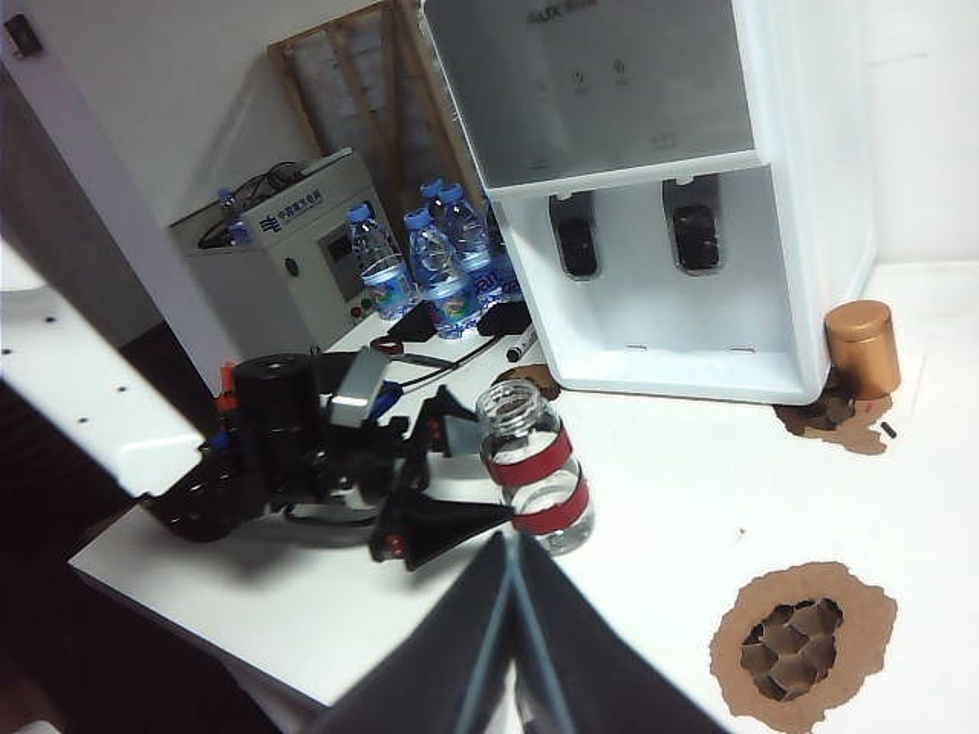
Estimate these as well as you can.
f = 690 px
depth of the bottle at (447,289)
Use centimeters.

86.4

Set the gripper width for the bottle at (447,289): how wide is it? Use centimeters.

5.8

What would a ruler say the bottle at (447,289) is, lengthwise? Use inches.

6.3

